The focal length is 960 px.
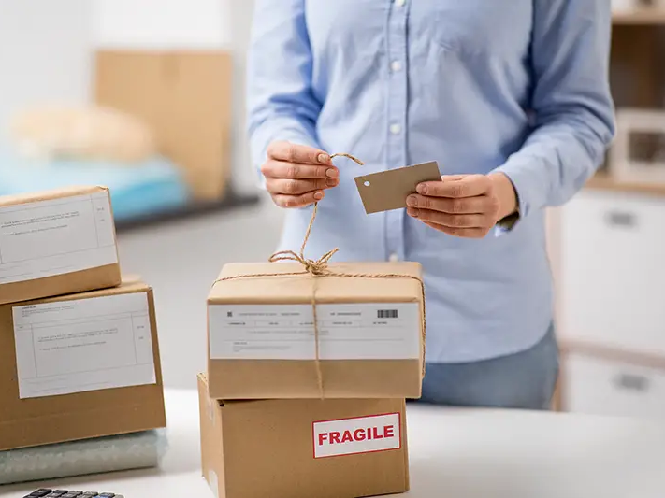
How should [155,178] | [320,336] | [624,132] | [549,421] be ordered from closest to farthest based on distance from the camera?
[320,336] → [549,421] → [624,132] → [155,178]

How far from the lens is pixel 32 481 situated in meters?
1.16

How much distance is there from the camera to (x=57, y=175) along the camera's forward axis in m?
3.51

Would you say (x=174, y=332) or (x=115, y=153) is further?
(x=115, y=153)

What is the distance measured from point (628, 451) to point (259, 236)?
2571mm

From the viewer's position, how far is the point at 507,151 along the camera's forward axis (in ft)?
4.66

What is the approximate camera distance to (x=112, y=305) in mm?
1177

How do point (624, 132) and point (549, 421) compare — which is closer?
point (549, 421)

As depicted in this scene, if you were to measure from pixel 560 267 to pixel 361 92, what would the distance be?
1522mm

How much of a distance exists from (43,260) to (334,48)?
1.71 ft

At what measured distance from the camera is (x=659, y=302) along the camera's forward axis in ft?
8.56

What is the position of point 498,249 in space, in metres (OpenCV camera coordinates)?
(0.24, 0.00, 1.39)

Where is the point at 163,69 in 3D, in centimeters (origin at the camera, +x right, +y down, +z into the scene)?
(-66, -70, 373)

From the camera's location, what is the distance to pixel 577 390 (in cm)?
275

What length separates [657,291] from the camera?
260cm

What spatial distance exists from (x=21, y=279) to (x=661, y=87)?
7.67 ft

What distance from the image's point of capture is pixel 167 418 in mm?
1326

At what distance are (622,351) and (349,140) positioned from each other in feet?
5.21

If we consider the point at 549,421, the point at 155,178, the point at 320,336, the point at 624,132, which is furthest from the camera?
the point at 155,178

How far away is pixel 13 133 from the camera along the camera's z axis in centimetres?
370

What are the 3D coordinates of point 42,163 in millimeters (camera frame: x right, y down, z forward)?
(-1096, -325, 3604)

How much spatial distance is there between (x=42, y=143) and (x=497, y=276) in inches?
104

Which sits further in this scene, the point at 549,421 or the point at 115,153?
the point at 115,153
